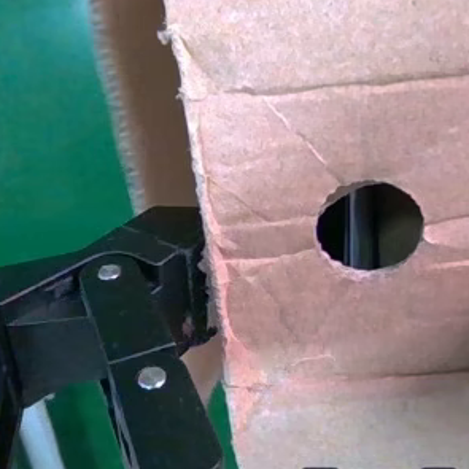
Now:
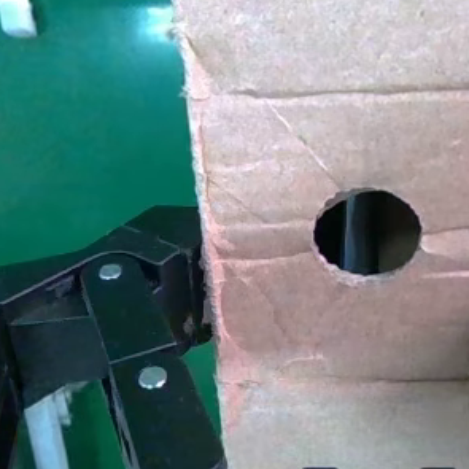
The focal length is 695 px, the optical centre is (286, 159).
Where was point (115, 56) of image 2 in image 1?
[58, 29]
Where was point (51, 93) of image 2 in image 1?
out of view
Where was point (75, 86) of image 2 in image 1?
[23, 62]
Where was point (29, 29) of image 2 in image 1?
out of view
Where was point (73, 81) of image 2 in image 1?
[21, 57]
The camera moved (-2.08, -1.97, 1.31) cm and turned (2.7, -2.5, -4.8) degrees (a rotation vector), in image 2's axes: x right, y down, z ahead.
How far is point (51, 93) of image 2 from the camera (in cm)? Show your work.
Same point in image 1: out of view, so can't triangulate
Estimated depth: about 127.5 cm
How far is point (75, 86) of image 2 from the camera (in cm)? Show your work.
Same point in image 1: (23, 62)
Lens distortion: small
With the camera's turn undone = (23, 62) rotated by (-2.7, 2.5, 4.8) degrees = (66, 76)
Shift in y = 76 - 86 = -10 px
Pixels from centre = 76 - 159 = -83 px
Depth = (focal length * move down - pixels from centre * move ahead) / shift = (695 * (-1.97) - (-83) * 1.31) / (-10) = (-1369.15 - (-108.73)) / (-10) = -1260.42 / (-10) = 126.0 cm
